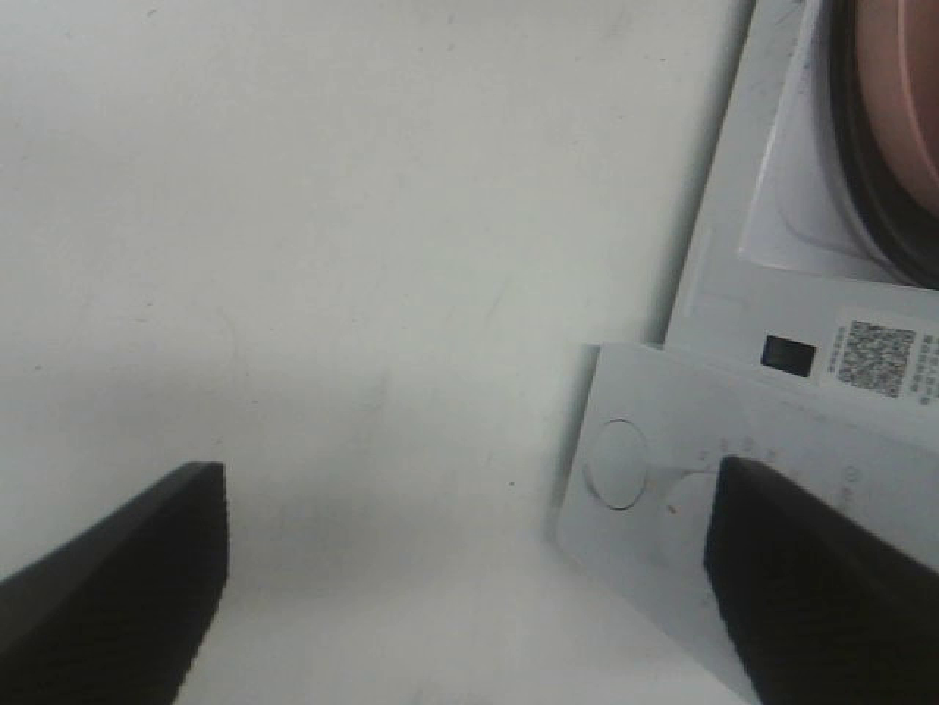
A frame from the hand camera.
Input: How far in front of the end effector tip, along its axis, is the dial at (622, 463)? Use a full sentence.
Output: The dial at (622, 463) lies ahead of the gripper tips, along the gripper axis, by 155 millimeters.
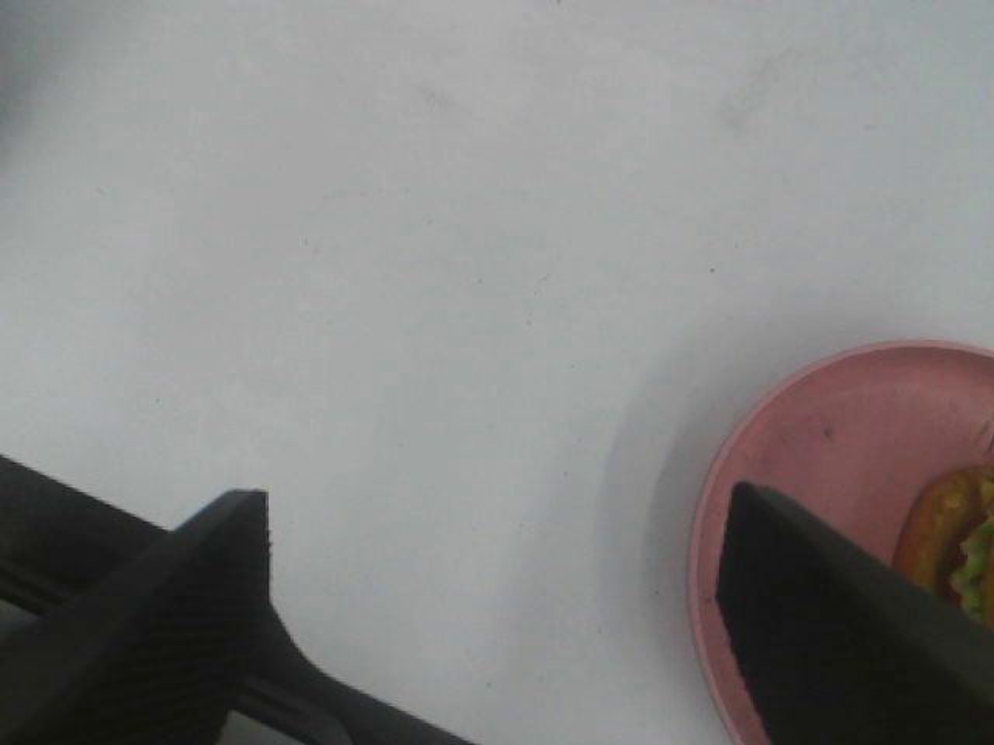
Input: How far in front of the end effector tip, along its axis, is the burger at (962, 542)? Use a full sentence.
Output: The burger at (962, 542) lies ahead of the gripper tips, along the gripper axis, by 133 millimeters.
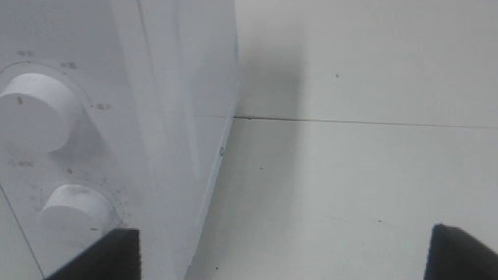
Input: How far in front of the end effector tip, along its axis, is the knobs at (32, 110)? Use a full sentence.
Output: The knobs at (32, 110) lies ahead of the gripper tips, along the gripper axis, by 123 millimeters.
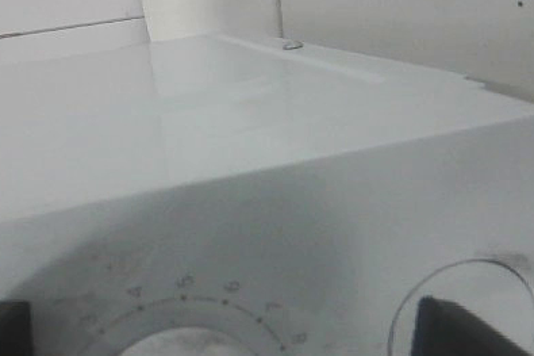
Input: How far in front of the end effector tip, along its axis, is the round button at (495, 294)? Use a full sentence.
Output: The round button at (495, 294) lies ahead of the gripper tips, along the gripper axis, by 23 millimeters.
